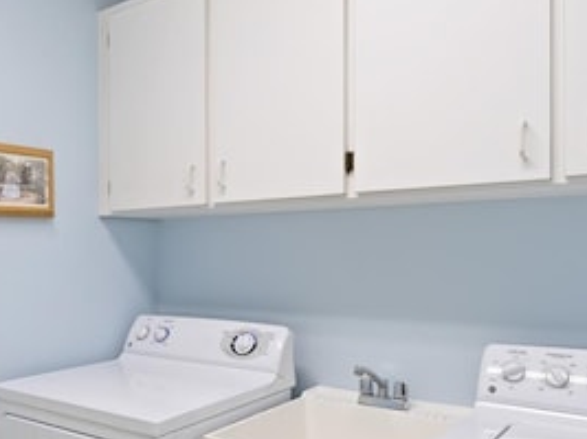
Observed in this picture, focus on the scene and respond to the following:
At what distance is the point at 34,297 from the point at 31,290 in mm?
26

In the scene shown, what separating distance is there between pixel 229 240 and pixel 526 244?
1084mm

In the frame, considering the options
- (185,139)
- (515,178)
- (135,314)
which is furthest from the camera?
(135,314)

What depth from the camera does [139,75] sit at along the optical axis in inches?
83.2

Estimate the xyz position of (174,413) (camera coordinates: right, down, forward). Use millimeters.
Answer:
(-317, 514, 1412)

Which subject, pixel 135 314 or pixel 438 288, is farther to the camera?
pixel 135 314

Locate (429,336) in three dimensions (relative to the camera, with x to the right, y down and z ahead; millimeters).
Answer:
(426, 389, 1846)

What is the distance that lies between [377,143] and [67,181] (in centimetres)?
119

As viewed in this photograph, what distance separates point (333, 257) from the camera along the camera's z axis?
204 centimetres

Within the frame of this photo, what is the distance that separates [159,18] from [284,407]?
142 centimetres

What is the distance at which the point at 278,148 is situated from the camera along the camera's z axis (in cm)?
177

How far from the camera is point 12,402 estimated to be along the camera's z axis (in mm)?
1660

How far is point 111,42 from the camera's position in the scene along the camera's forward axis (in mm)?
2215

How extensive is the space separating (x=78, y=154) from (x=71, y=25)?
49cm

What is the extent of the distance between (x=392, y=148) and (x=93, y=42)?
4.43 feet

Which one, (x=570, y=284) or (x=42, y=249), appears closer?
(x=570, y=284)

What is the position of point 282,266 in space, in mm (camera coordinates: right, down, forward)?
(-55, 190, 2145)

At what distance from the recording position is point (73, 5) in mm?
2178

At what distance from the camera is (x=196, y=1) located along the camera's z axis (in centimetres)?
197

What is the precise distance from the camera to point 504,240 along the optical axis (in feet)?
5.81

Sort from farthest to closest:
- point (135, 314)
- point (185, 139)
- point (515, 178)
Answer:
point (135, 314) > point (185, 139) > point (515, 178)

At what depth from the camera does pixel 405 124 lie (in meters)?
1.56

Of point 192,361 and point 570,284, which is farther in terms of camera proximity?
point 192,361
